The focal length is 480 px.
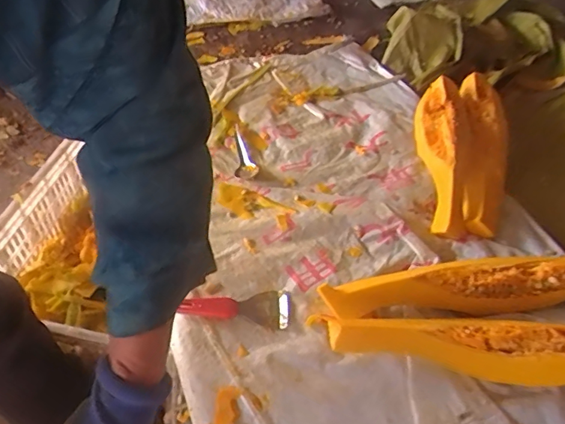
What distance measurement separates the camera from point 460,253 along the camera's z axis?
2.320 ft

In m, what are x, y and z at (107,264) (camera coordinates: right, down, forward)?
(-0.116, 0.035, 0.310)

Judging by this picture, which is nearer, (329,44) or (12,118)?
(329,44)

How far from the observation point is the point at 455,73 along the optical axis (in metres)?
1.05

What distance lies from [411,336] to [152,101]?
0.43 m

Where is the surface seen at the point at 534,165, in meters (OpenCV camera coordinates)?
(0.428, -0.079, 0.837)

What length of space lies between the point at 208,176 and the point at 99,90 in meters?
0.10

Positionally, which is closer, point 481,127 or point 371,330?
point 371,330

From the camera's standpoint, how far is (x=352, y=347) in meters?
0.58

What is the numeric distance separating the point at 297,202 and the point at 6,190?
105.9cm

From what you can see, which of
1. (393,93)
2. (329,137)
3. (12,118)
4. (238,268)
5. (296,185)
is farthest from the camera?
(12,118)

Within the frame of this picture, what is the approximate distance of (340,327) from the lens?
57.5 cm

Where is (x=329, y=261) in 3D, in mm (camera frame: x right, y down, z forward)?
(68, 72, 699)

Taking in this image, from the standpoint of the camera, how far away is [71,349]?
0.74 meters

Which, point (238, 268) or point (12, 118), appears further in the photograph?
point (12, 118)

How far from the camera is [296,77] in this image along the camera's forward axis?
1.07m

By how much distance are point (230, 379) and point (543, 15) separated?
1076mm

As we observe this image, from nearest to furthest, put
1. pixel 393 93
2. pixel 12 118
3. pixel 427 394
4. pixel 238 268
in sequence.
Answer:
pixel 427 394
pixel 238 268
pixel 393 93
pixel 12 118

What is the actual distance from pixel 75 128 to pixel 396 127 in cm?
70.5

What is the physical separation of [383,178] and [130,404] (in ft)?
2.02

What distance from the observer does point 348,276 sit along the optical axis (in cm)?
67.8

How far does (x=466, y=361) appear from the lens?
57.2cm

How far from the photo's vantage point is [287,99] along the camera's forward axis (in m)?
1.02
